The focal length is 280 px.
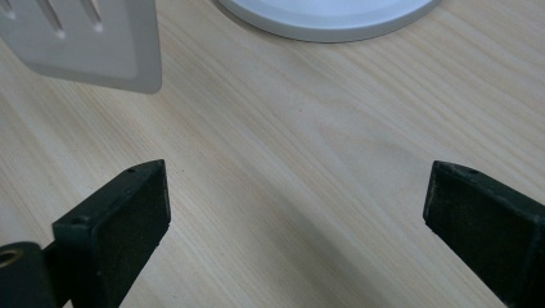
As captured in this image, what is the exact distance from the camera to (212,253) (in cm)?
15.4

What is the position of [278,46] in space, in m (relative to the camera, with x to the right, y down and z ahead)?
(0.004, -0.073, 0.191)

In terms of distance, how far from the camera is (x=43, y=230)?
163 millimetres

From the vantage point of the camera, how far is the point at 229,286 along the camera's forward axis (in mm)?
149

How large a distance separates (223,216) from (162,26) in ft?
0.475

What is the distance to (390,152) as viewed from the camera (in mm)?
165

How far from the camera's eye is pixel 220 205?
0.530ft

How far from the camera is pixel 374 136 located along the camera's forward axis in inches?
6.64

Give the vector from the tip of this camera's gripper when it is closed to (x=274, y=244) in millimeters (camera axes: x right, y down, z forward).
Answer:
(-8, 44, 41)

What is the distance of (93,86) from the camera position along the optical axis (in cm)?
19.0

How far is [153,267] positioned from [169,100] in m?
0.102

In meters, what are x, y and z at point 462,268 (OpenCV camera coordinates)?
(0.100, 0.061, 0.145)

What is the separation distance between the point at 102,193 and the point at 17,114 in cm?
17.8

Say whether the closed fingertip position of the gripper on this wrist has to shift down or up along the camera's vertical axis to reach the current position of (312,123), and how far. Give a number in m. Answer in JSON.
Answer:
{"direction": "up", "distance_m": 0.025}

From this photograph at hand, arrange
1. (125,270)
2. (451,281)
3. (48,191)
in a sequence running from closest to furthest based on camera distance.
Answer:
(125,270)
(451,281)
(48,191)

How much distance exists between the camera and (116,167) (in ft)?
0.564

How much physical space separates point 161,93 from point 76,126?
0.059 meters

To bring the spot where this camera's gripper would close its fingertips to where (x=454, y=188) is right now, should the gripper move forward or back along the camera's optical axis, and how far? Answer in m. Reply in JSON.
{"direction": "back", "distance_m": 0.031}

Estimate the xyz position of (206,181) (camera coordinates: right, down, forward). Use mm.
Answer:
(-39, 17, 166)

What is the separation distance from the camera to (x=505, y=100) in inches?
6.73

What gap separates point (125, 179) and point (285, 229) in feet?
0.325

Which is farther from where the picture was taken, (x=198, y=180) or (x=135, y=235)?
(x=198, y=180)

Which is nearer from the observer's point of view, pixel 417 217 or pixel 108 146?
pixel 417 217

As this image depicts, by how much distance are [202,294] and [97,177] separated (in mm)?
95

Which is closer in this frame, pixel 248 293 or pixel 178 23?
pixel 248 293

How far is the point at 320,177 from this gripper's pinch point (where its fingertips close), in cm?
5.5

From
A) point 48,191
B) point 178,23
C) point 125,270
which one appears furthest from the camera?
point 178,23
